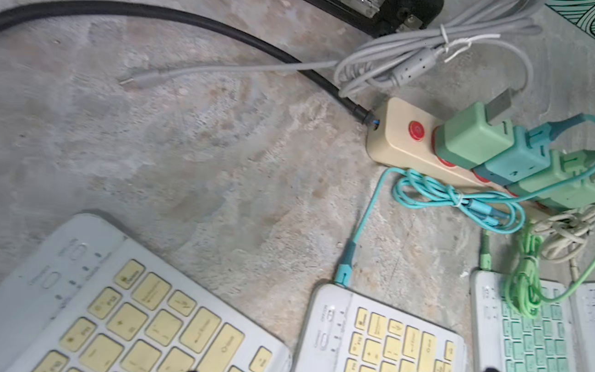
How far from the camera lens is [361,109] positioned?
10.26 inches

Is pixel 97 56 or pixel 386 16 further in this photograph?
pixel 386 16

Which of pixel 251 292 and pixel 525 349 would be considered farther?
pixel 525 349

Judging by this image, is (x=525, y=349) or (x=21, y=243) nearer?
(x=21, y=243)

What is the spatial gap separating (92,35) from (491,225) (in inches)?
13.16

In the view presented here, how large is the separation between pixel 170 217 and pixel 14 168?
77 millimetres

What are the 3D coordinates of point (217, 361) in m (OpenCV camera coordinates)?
(-0.046, 0.099, 0.187)

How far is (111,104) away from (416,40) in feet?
0.638

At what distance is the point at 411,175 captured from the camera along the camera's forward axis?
258 mm

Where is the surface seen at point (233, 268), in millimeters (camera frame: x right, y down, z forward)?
(-40, 51, 208)

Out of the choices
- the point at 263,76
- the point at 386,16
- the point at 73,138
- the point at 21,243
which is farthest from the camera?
the point at 386,16

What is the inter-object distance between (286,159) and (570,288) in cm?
33.4

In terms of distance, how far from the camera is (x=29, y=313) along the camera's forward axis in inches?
6.73

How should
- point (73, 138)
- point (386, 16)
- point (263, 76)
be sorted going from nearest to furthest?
1. point (73, 138)
2. point (263, 76)
3. point (386, 16)

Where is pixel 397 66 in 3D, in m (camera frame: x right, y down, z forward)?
(0.066, -0.073, 0.198)

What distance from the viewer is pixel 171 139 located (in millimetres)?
218

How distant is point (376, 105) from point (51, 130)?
234mm

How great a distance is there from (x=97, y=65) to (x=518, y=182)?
1.096 ft

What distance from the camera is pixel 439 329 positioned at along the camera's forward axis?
0.792ft

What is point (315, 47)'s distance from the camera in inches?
11.07

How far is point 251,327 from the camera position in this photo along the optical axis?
199 millimetres

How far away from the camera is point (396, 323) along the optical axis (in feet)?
0.751

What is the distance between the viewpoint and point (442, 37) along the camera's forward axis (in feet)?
0.608
